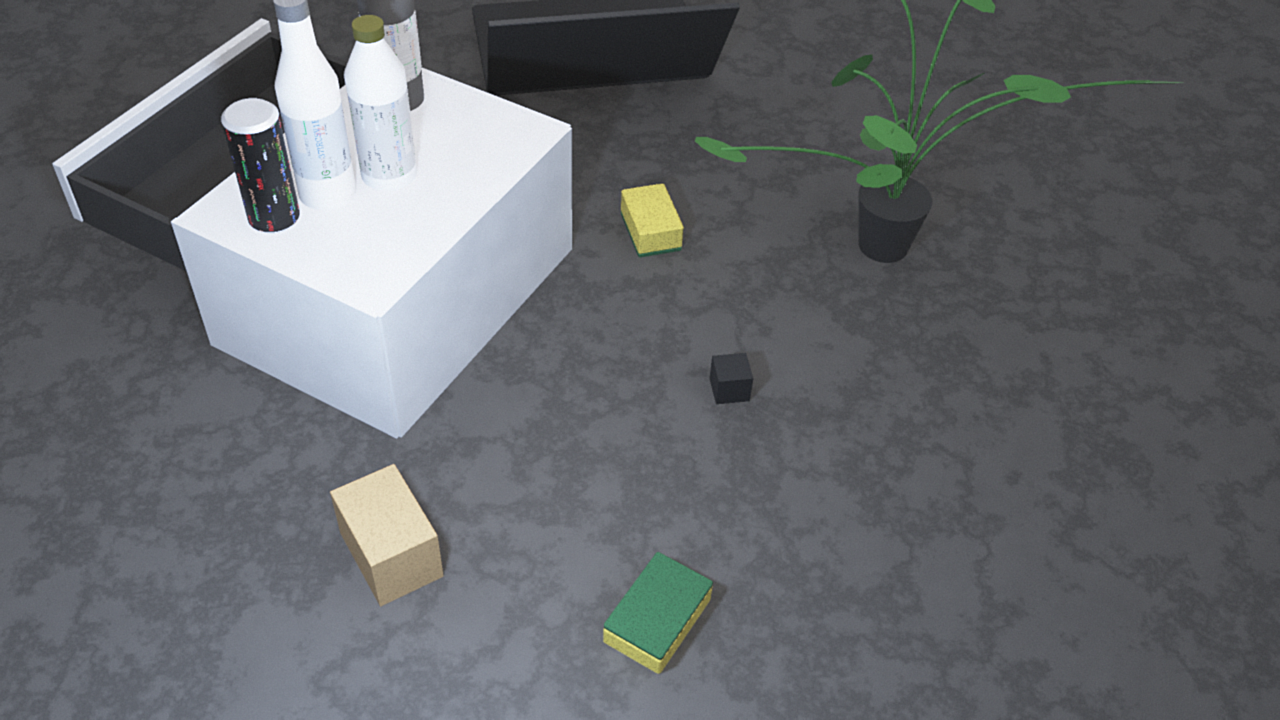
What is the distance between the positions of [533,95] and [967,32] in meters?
0.680

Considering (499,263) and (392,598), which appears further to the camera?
(499,263)

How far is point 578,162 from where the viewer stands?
1.650m

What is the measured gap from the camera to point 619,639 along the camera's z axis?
1.149 metres

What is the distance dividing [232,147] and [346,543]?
400 millimetres

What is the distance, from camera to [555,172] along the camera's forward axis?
4.618 ft

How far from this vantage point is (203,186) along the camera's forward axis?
1439 millimetres

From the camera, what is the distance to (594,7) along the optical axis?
1.880m

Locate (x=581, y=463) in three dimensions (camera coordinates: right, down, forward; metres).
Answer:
(-0.062, 0.110, 1.314)

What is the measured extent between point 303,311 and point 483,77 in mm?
639

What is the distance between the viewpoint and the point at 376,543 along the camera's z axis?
115.2cm

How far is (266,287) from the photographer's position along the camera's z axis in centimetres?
125.8

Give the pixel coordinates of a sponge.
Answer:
(651, 220)

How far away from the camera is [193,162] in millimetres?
1467

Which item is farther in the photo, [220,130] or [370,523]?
[220,130]

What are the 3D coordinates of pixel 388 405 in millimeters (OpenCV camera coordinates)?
(-262, 47, 1289)

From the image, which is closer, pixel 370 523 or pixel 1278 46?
pixel 370 523

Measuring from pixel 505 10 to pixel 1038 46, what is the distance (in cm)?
80.8
